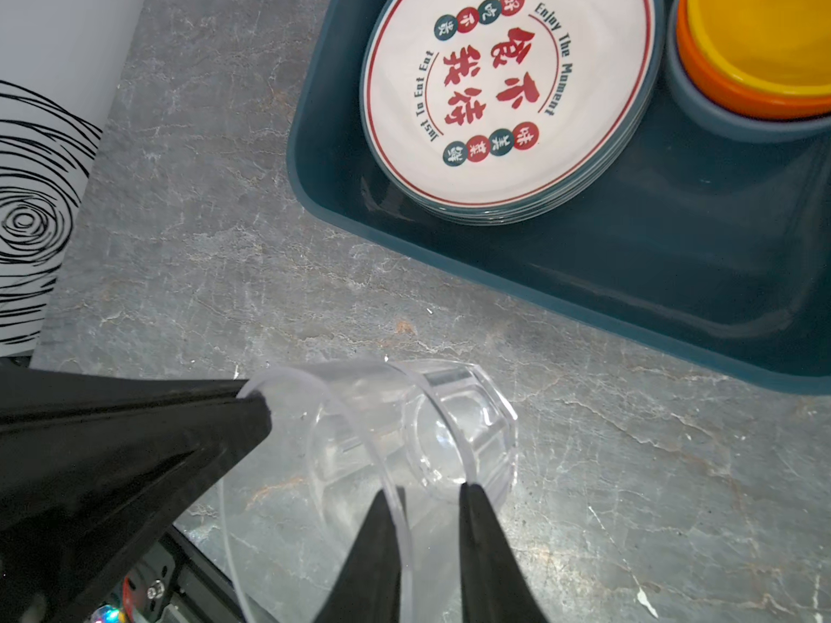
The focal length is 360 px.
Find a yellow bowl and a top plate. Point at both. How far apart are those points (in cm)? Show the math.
Yellow bowl: pixel (796, 34), depth ≈ 19.0 cm
Top plate: pixel (505, 66), depth ≈ 25.6 cm
Offset in the image plane ≈ 14.0 cm
Depth offset = 25.6 − 19.0 = 6.6 cm
Distance = √(offset in the image plane² + depth offset²) = √(14.0² + 6.6²) = 15.5 cm
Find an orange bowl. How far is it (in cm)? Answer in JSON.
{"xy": [742, 100], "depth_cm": 18.0}
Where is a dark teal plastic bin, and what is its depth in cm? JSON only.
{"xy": [771, 262], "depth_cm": 21.5}
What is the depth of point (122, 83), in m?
0.458
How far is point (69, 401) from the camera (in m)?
0.090
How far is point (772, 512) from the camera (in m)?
0.211
